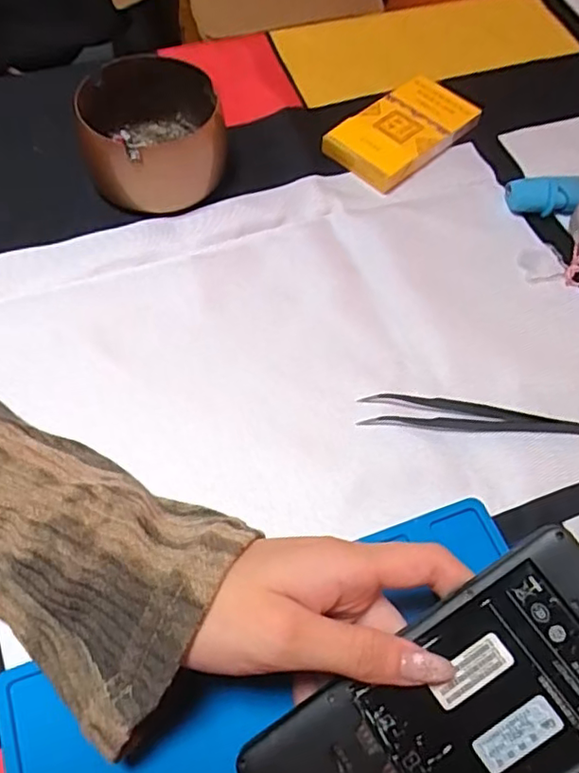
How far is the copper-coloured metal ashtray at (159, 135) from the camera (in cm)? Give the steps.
Endpoints: (150, 55), (150, 215)
Physical span ≈ 9.9 cm
Span in pixels = 215 - 55 = 160 px
Focal length ≈ 600 px
Distance from the camera = focal length · physical span / span in pixels = 600 · 9.9 / 160 = 37.1 cm
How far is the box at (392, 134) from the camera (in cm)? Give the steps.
Endpoints: (346, 170), (452, 92)
Physical span ≈ 8.9 cm
Span in pixels = √((452 - 346)² + (170 - 92)²) = 132 px
Distance from the camera = focal length · physical span / span in pixels = 600 · 8.9 / 132 = 40.5 cm
